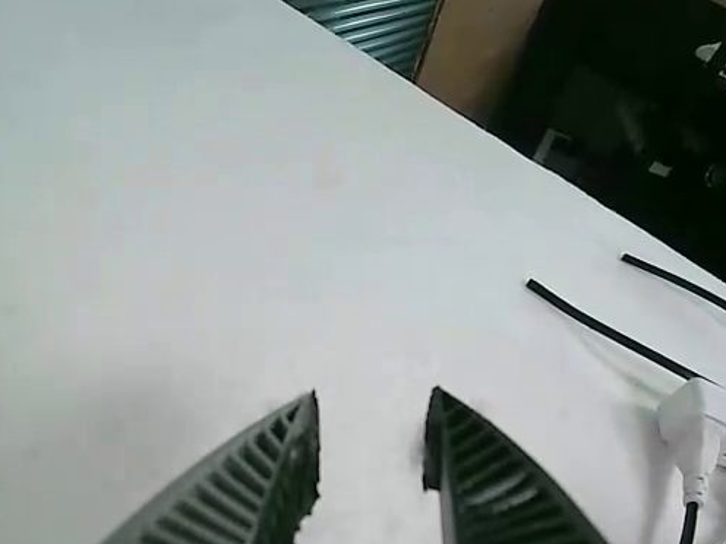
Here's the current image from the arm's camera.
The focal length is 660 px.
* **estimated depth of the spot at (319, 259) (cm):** 33.9
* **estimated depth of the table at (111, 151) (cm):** 35.6
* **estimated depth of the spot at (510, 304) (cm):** 35.3
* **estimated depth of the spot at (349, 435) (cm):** 26.9
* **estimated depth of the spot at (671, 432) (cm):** 30.7
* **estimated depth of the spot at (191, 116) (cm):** 40.1
